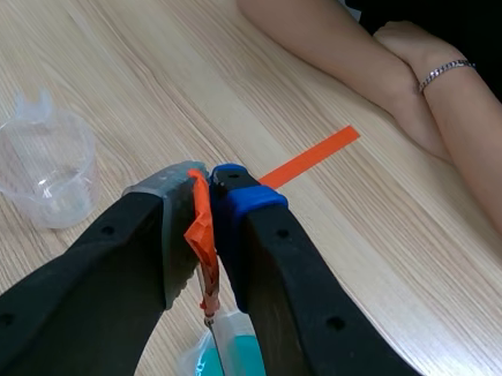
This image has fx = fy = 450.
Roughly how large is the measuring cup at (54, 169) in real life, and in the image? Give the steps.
Physical span ≈ 10.7 cm
Edge pixels: (0, 127), (96, 201)
Apparent span = sqrt((96 - 0)^2 + (201 - 127)^2) = 121 px
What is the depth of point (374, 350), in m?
0.062
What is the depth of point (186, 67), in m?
0.568
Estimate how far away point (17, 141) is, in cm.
42.0
